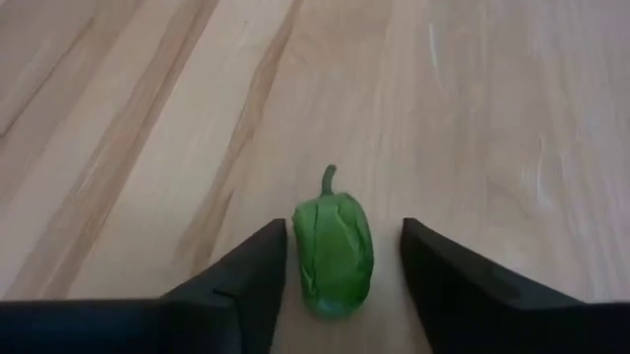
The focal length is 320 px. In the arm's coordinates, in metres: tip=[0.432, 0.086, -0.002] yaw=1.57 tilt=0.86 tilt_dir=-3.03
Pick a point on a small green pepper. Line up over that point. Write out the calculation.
Small green pepper: pixel (333, 253)
Going straight down, the gripper lands at: (347, 233)
Offset right in the picture ≈ -0.004 m
Offset up in the picture ≈ -0.010 m
Picture right, in the arm's axes = (cos(yaw), sin(yaw)) = (cos(1.57), sin(1.57)) = (0.001, 1.000)
Picture up, in the arm's axes = (-sin(yaw), cos(yaw)) = (-1.000, 0.001)
Move = offset right · picture right + offset up · picture up = -0.004 · (0.001, 1.000) + (-0.010) · (-1.000, 0.001) = (0.010, -0.004) m
Target = tip + move = (0.432, 0.086) + (0.010, -0.004) = (0.442, 0.082) m
Distance to move = √(0.010² + (-0.004)²) = 0.011 m
Lined up before the move (within 0.02 m)? 0.011 < 0.02, so yes
